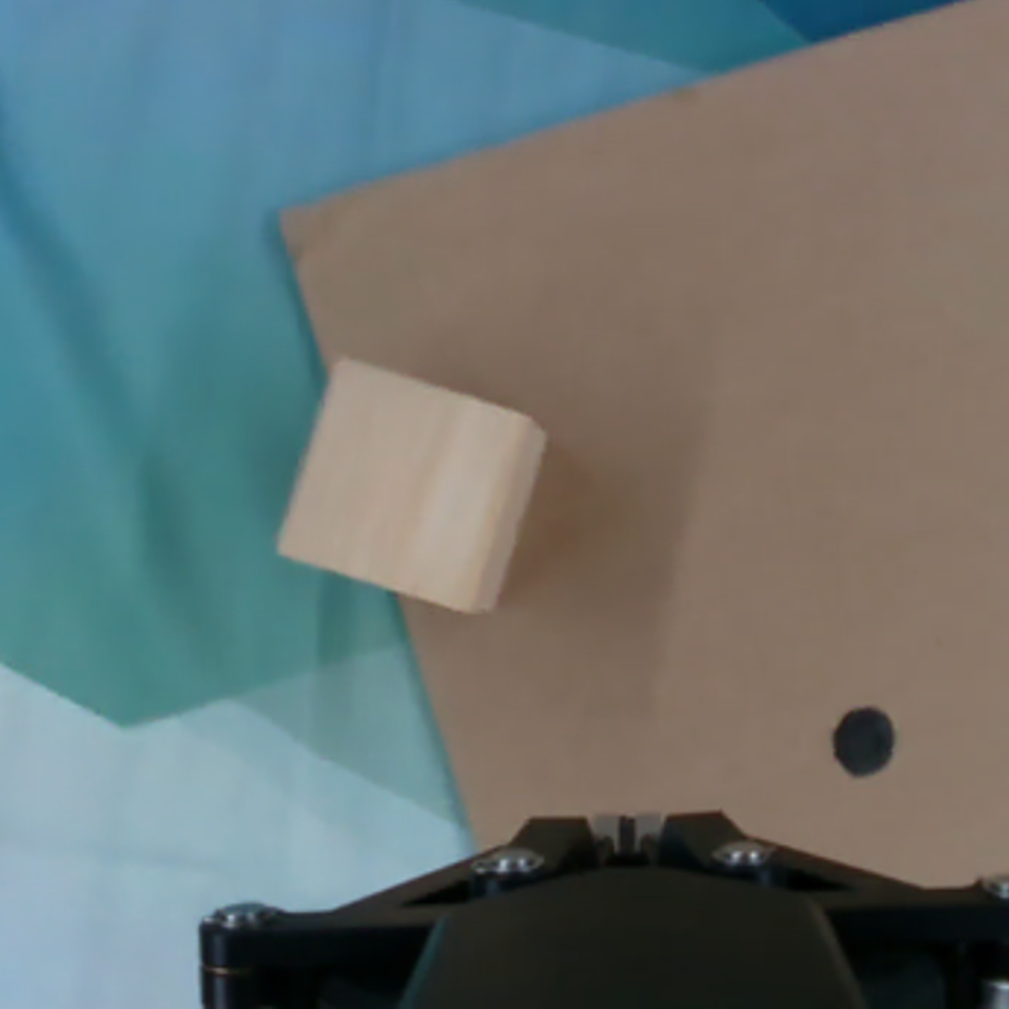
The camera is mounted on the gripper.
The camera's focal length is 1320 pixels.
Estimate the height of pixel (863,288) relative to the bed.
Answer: 0.016 metres
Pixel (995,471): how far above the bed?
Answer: 0.023 metres
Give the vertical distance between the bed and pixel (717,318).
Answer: 0.015 metres
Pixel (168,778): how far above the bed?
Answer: 0.000 metres
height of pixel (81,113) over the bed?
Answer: 0.000 metres
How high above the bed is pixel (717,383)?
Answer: 0.017 metres
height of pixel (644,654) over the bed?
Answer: 0.024 metres
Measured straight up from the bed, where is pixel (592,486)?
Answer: 0.017 metres
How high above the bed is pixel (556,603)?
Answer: 0.017 metres
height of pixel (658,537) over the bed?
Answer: 0.019 metres
